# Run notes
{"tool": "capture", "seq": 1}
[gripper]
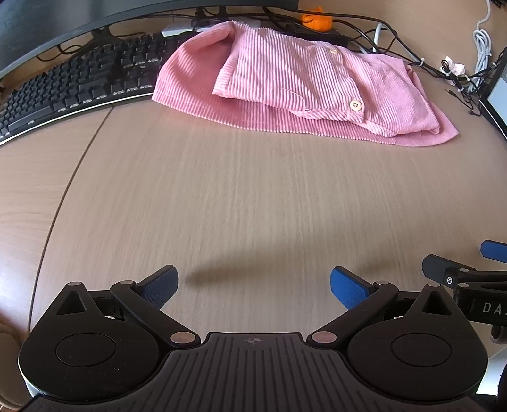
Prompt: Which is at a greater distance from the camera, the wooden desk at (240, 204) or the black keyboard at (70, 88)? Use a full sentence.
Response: For the wooden desk at (240, 204) versus the black keyboard at (70, 88), the deeper object is the black keyboard.

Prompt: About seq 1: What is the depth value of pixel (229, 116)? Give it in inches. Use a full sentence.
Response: From the look of it, pixel (229, 116) is 9.3 inches from the camera.

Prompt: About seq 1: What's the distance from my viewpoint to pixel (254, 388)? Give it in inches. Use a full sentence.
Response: Pixel (254, 388) sits 1.6 inches from the camera.

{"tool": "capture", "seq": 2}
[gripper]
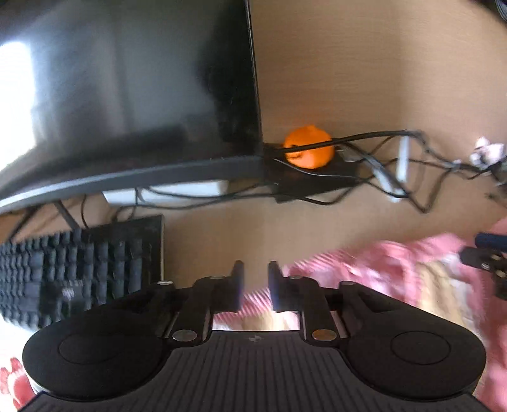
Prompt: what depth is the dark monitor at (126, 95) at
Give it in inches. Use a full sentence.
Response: The camera is separated from the dark monitor at (126, 95) by 5.4 inches.

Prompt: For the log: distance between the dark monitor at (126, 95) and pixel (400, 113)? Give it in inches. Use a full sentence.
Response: In the real scene, the dark monitor at (126, 95) and pixel (400, 113) are separated by 12.3 inches, point to point.

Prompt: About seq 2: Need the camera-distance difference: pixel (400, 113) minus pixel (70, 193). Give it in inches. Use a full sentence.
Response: The extra depth of pixel (400, 113) over pixel (70, 193) is 2.6 inches.

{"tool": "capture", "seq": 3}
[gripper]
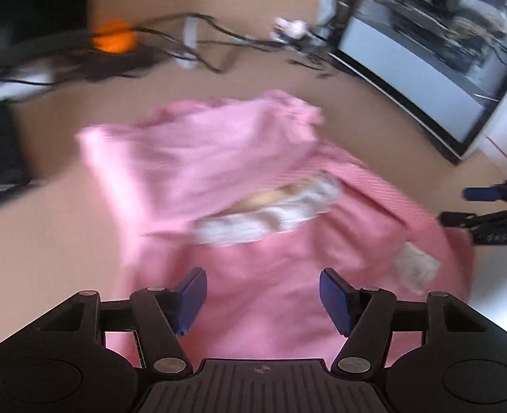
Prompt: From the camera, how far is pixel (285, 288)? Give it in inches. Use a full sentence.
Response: The z-distance from the camera to pixel (285, 288) is 9.1 inches.

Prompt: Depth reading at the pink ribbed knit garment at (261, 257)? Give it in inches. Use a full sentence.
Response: The depth of the pink ribbed knit garment at (261, 257) is 9.7 inches.

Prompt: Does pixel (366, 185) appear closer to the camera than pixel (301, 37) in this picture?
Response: yes

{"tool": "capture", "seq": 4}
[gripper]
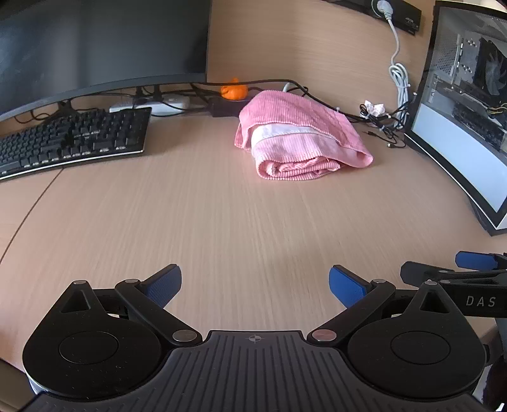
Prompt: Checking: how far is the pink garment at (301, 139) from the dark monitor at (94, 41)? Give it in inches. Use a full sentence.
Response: A straight line from the pink garment at (301, 139) to the dark monitor at (94, 41) would be 16.0 inches long.

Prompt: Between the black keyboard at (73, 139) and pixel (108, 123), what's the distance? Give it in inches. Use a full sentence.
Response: Measured point to point, the black keyboard at (73, 139) and pixel (108, 123) are 3.0 inches apart.

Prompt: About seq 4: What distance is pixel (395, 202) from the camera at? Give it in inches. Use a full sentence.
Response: The depth of pixel (395, 202) is 12.2 inches.

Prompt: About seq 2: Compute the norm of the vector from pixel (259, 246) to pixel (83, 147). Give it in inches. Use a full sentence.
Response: Pixel (259, 246) and pixel (83, 147) sit about 7.5 inches from each other.

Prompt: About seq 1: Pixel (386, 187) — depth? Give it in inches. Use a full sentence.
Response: The camera depth at pixel (386, 187) is 8.3 inches.

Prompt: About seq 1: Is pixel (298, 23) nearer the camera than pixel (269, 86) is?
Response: no

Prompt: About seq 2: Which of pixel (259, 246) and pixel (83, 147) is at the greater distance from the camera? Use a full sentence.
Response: Measured from the camera, the farther of pixel (259, 246) and pixel (83, 147) is pixel (259, 246).

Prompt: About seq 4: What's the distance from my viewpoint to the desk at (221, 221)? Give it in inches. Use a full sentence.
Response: The image puts the desk at (221, 221) at a depth of 10.1 inches.

